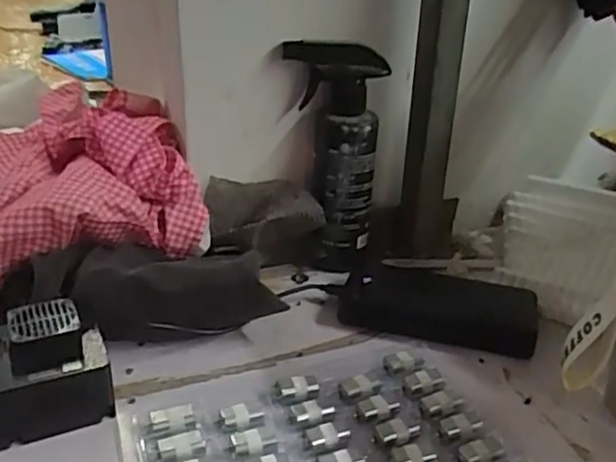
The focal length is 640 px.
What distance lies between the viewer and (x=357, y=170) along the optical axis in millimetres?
561

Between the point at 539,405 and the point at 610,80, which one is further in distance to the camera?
the point at 610,80

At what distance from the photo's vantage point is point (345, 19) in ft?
2.33

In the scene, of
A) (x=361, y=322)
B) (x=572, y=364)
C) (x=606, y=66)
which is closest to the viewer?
(x=572, y=364)

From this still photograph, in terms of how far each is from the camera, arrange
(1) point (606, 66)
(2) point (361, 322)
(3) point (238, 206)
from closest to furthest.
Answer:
1. (2) point (361, 322)
2. (3) point (238, 206)
3. (1) point (606, 66)

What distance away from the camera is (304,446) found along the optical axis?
15.64 inches

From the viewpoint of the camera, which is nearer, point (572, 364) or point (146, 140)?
point (572, 364)

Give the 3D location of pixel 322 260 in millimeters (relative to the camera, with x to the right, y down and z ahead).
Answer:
(13, 28, 594)

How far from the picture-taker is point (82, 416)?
40.9cm

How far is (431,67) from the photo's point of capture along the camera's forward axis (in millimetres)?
553

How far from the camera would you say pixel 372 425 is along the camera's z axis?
1.362ft

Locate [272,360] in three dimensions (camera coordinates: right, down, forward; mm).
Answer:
(-26, 96, 480)

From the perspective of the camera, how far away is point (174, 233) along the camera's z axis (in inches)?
21.21

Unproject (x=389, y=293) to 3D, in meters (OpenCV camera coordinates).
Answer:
(0.067, 0.052, 0.526)

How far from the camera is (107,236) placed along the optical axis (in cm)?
51.2

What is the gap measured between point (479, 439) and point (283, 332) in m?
0.18

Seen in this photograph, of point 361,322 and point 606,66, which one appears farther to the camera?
point 606,66

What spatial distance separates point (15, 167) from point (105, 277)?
0.16m

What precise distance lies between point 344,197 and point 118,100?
0.740 feet

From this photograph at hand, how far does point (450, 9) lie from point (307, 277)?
0.26m

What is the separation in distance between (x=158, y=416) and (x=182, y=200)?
197 mm

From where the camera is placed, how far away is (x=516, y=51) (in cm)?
64.3

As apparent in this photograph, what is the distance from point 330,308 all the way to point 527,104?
313 millimetres
